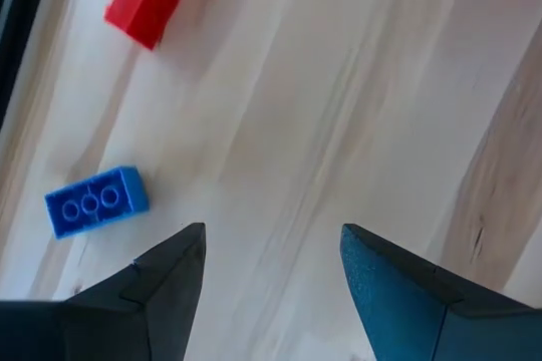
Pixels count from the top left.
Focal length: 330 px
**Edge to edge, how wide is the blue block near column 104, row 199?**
31mm

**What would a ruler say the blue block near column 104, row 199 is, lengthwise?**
69mm

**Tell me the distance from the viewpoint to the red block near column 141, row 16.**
198mm

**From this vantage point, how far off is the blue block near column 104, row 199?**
212mm

